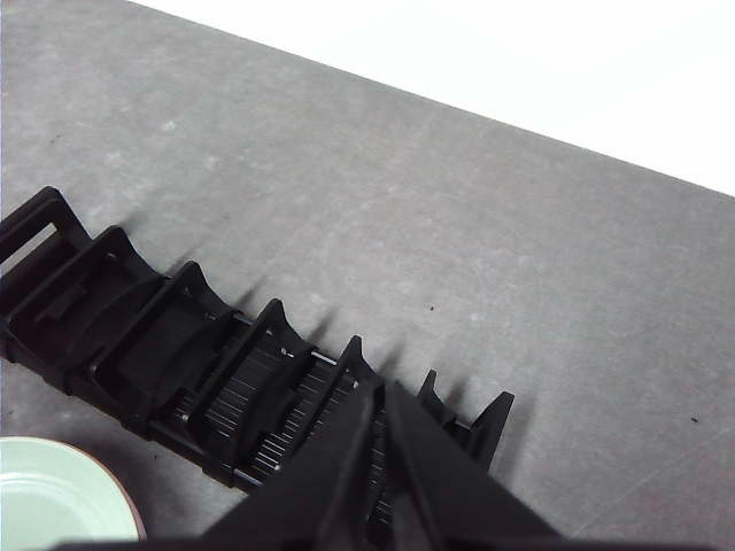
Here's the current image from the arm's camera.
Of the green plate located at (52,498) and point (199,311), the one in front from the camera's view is the green plate located at (52,498).
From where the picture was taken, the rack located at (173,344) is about 39.9 centimetres away.
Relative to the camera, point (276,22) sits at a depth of 69.6 centimetres.
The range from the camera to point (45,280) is 40.1 centimetres.
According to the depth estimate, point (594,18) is 51.4 centimetres from the camera.
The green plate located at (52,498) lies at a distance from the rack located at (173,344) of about 12.6 centimetres.
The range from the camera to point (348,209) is 53.4 centimetres.
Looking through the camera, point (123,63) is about 67.0 centimetres away.
